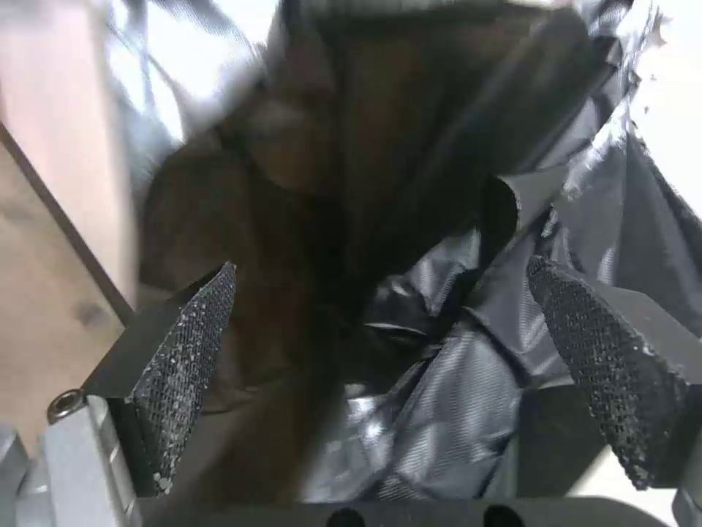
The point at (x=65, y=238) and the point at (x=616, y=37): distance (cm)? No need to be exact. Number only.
121

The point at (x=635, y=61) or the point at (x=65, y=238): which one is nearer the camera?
point at (x=635, y=61)

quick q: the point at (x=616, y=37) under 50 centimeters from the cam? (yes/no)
yes

